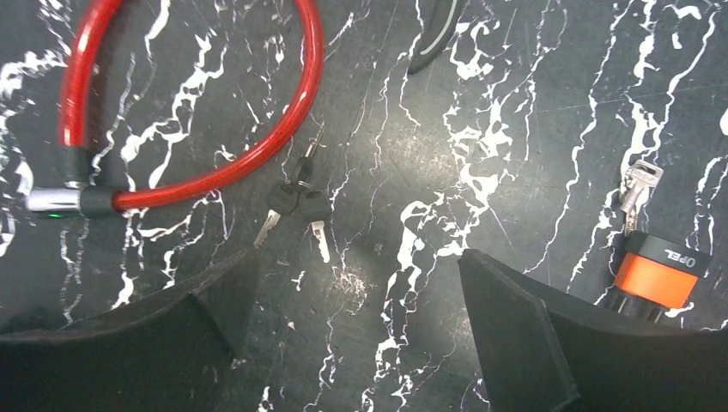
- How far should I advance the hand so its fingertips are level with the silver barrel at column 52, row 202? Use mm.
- 90 millimeters
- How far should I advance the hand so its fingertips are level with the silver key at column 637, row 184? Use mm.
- 92 millimeters
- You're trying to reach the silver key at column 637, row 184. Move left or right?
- right
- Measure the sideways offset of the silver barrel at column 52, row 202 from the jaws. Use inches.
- 8.2 inches left
